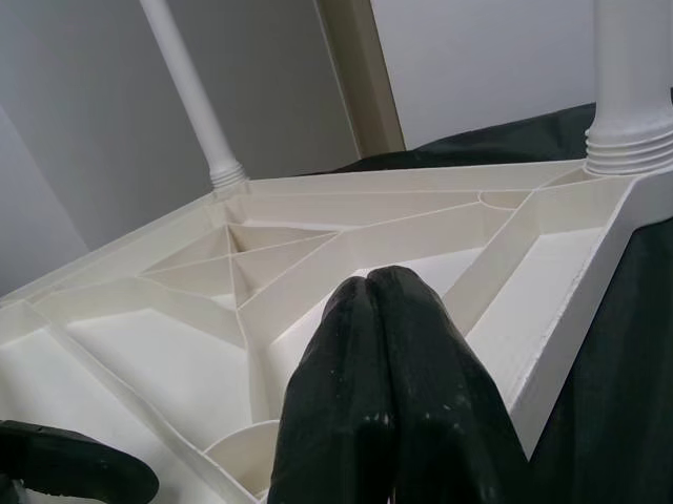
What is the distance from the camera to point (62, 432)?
16.4 centimetres

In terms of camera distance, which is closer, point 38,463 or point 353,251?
point 38,463

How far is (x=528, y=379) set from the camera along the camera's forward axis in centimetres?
14.2

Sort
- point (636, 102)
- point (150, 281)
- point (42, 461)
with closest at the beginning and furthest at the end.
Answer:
point (42, 461), point (636, 102), point (150, 281)

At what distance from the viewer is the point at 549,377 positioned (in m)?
0.149

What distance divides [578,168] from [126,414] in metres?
0.278

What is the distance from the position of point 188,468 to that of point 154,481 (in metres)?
0.013

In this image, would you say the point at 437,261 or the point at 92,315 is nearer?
the point at 437,261

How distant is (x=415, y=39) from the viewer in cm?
48.2

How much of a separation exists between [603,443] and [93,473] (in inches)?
6.84

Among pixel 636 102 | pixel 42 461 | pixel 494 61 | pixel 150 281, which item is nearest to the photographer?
pixel 42 461

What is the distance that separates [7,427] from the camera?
0.542 feet

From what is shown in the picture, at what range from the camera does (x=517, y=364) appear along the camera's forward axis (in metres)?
0.159

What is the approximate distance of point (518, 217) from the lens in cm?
22.1

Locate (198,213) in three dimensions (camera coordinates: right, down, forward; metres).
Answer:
(-0.156, -0.036, 0.478)

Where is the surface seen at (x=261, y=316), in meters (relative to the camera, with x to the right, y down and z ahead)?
(-0.041, 0.038, 0.230)

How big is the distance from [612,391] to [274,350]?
14.7cm

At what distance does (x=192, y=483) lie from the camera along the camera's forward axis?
0.153m

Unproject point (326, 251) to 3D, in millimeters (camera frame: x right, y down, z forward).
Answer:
(-6, 3, 266)

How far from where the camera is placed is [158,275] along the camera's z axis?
0.323 meters

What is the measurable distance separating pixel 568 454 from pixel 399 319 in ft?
0.344

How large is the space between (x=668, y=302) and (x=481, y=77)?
0.358 metres

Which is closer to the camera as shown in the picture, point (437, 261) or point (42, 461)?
point (42, 461)
